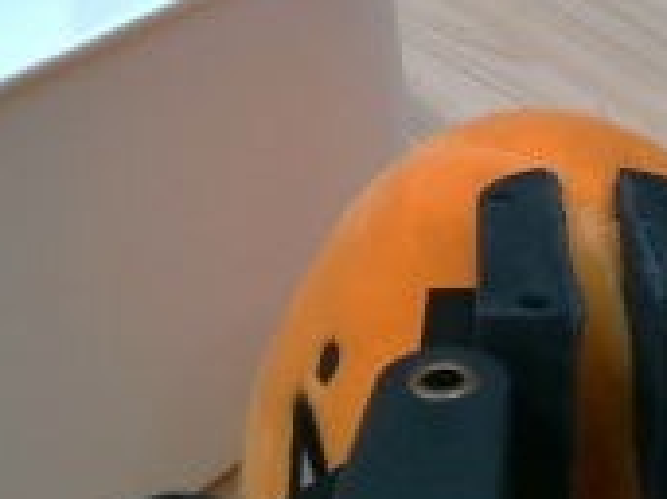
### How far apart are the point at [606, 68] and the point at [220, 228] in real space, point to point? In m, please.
About 0.23 metres.

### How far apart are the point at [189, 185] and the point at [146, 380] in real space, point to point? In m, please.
About 0.05 metres.

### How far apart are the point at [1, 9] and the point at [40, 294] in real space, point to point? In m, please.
About 0.18 metres.

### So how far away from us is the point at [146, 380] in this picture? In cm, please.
About 20 centimetres.

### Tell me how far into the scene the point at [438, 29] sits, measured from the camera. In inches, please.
About 15 inches.

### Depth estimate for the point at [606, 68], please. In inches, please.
About 14 inches.

